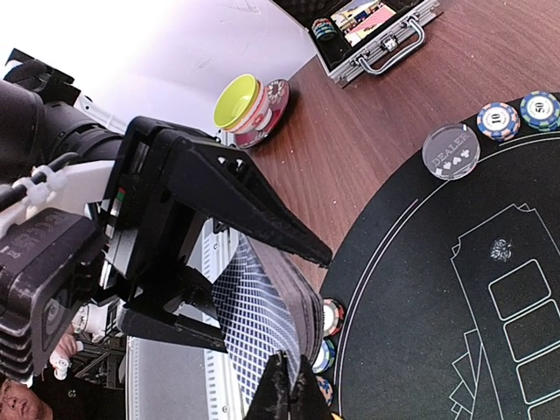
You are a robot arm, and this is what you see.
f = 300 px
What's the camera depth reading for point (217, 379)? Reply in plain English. As far as I can tell, point (217, 379) is 380 mm from the camera.
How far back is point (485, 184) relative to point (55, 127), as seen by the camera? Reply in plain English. Subtracting the depth of point (55, 127) from that of point (485, 184) gives 85 mm.
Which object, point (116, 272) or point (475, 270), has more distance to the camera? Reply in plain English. Between point (475, 270) and point (116, 272), the one that lies farther from the camera is point (475, 270).
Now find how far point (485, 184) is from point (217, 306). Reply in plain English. The segment joining point (217, 306) and point (485, 184) has a length of 239 mm.
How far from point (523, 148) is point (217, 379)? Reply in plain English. Point (217, 379) and point (523, 148) sit about 472 mm from each other.
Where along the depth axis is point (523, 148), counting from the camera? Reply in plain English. In camera coordinates, point (523, 148) has a depth of 202 mm.
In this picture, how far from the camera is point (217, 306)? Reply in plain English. In camera coordinates, point (217, 306) has a depth of 140 mm.
